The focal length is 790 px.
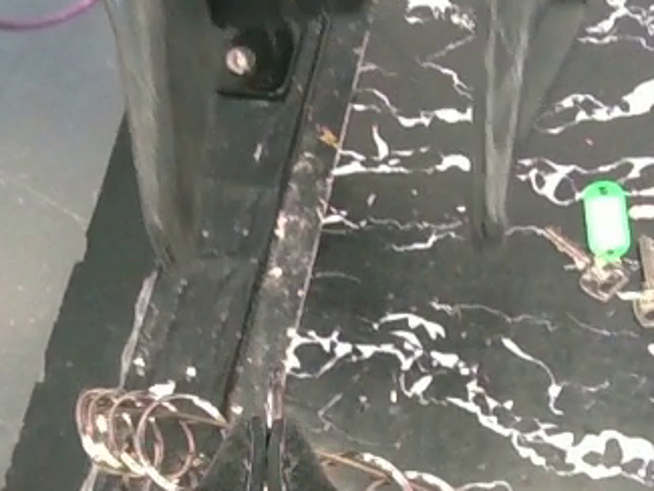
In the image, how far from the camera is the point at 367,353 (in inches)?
17.75

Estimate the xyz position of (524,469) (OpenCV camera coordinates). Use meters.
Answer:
(0.104, 0.119, 0.414)

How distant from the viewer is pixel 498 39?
0.138 m

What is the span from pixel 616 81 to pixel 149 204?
1.386 feet

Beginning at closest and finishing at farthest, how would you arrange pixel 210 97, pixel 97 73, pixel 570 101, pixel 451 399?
pixel 210 97 → pixel 451 399 → pixel 570 101 → pixel 97 73

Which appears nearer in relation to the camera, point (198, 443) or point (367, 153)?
point (198, 443)

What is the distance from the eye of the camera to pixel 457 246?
0.471 metres

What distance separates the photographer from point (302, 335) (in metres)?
0.460

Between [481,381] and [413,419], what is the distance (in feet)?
0.142

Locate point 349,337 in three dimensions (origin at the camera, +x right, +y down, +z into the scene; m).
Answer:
(0.012, 0.053, 0.456)

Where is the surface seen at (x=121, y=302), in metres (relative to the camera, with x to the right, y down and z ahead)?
(-0.128, 0.036, 0.483)

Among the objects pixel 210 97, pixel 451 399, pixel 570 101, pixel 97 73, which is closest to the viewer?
pixel 210 97

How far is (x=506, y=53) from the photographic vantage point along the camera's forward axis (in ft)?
0.452

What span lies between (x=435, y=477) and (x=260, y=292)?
0.496 ft

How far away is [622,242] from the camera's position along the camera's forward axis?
0.455 meters

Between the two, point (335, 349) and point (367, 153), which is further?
point (367, 153)

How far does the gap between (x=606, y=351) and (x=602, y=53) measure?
0.193m

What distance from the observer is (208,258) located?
0.493m

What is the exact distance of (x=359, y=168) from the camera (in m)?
0.502

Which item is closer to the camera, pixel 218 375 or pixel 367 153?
pixel 218 375

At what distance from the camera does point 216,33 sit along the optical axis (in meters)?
0.193

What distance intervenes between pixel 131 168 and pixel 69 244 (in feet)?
0.214

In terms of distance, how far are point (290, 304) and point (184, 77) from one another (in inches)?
12.57
